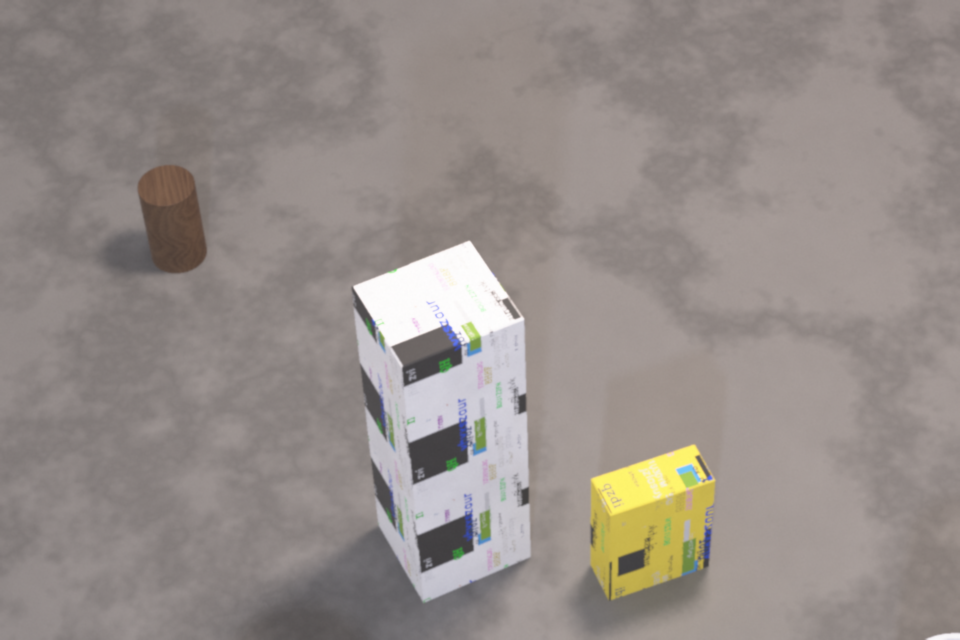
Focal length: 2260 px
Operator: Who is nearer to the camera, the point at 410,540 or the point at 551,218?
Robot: It looks like the point at 410,540 is nearer.
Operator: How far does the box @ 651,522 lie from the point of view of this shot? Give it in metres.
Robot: 1.32m or so.
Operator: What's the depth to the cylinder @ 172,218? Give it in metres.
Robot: About 1.52m.
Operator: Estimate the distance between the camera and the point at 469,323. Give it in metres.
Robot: I'd estimate 1.22m.
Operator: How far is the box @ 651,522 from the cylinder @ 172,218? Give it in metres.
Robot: It's about 0.41m.
